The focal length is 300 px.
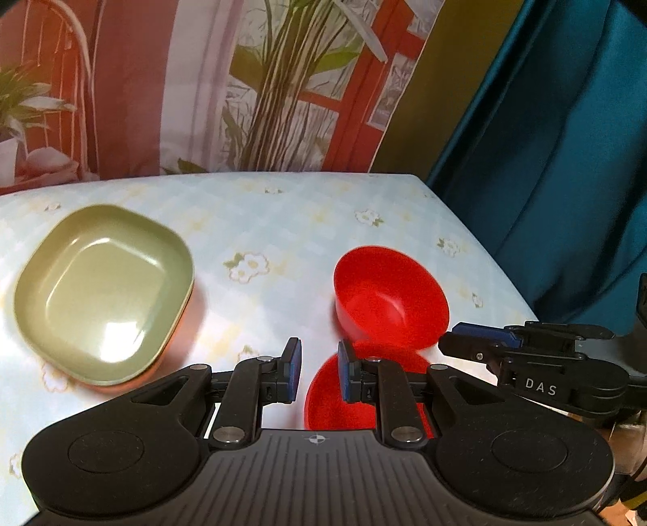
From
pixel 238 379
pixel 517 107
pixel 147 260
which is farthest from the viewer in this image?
pixel 517 107

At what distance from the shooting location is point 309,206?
39.0 cm

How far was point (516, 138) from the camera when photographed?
16.16 inches

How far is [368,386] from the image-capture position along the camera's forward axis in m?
0.096

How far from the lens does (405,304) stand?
294 mm

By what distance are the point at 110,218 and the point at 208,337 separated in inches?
5.34

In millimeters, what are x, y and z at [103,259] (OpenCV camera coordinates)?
(-178, -11, 209)

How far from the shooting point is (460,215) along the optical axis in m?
0.554

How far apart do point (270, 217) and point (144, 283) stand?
0.578ft

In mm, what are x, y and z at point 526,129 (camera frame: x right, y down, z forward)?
(363, -248, 387)

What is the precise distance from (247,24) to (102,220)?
30.3 cm

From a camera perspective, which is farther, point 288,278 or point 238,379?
point 288,278

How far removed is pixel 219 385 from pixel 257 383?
0.045 ft

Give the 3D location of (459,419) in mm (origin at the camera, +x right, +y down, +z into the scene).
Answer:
(34, 35, 61)

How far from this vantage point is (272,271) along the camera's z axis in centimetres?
29.7

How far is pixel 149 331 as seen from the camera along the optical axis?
0.656 ft

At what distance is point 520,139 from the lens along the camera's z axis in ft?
1.304

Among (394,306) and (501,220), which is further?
(501,220)

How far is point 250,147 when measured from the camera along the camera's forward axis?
0.448 metres

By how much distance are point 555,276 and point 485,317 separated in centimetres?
16.2

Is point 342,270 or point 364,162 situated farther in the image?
point 364,162

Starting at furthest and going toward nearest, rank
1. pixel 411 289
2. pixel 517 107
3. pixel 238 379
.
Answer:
pixel 517 107, pixel 411 289, pixel 238 379

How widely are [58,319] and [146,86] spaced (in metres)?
0.323
